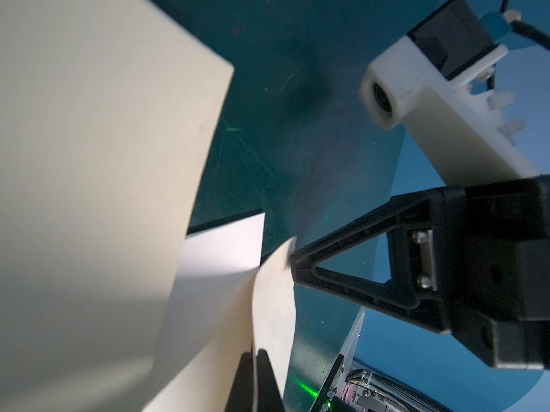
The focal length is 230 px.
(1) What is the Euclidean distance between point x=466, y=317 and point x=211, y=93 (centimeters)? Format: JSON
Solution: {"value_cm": 13.5}
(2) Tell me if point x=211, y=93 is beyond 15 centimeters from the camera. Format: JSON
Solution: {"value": false}
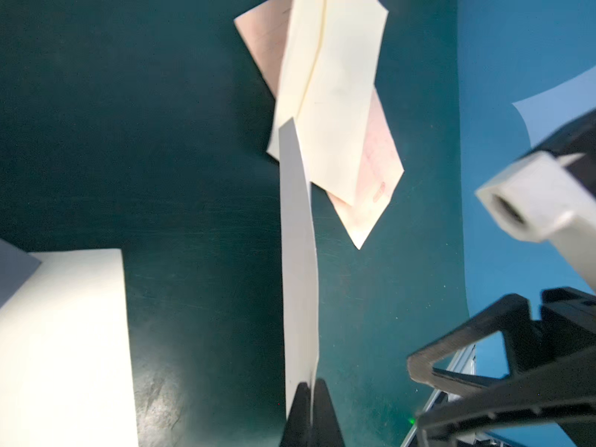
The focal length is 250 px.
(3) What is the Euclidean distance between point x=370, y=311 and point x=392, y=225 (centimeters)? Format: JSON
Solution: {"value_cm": 10.7}
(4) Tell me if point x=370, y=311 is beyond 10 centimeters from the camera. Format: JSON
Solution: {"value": true}
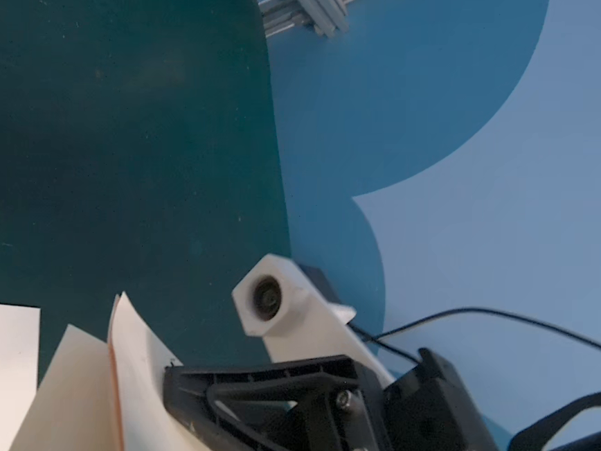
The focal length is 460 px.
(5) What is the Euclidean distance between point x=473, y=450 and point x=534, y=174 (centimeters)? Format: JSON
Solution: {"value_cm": 46.7}
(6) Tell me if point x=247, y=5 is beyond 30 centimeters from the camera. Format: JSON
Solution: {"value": true}
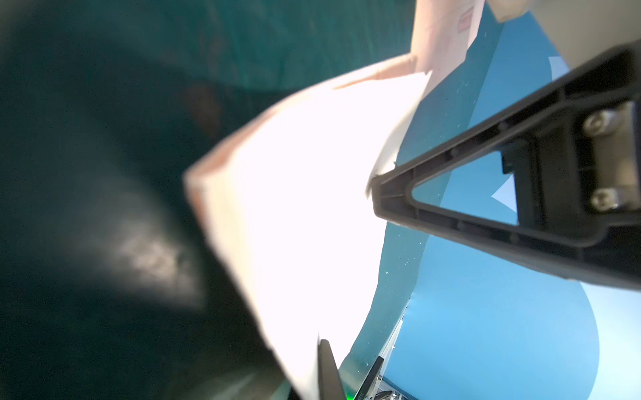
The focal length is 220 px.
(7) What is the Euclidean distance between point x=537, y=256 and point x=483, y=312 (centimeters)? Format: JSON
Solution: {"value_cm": 48.5}
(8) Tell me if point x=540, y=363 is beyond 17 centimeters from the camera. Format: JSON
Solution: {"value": true}
